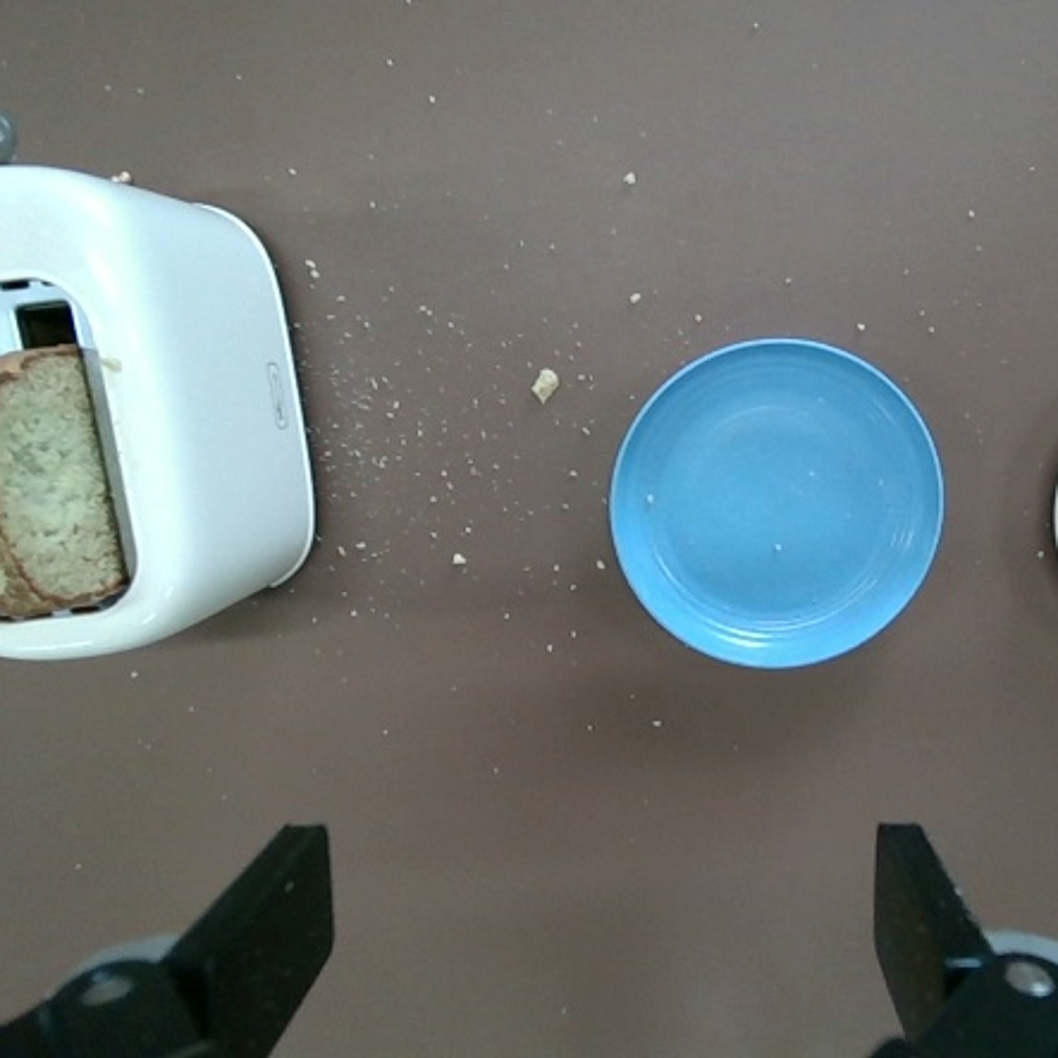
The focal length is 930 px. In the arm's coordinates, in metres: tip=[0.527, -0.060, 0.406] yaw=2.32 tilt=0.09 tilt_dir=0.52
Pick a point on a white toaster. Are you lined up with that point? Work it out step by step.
White toaster: pixel (17, 256)
Where the gripper would land: (661, 483)
Error right in the picture ≈ -0.273 m
Error up in the picture ≈ 0.128 m
Picture right, in the arm's axes = (cos(yaw), sin(yaw)) = (cos(2.32), sin(2.32)) = (-0.681, 0.732)
Picture up, in the arm's axes = (-sin(yaw), cos(yaw)) = (-0.732, -0.681)
Move = error right × picture right + error up × picture up = -0.273 × (-0.681, 0.732) + 0.128 × (-0.732, -0.681) = (0.092, -0.287) m
Goal = tip + move = (0.527, -0.060) + (0.092, -0.287) = (0.619, -0.347) m
Length of the move = √(0.092² + (-0.287)²) = 0.301 m
Lined up (within 0.02 m)? 0.301 ≥ 0.02, so no
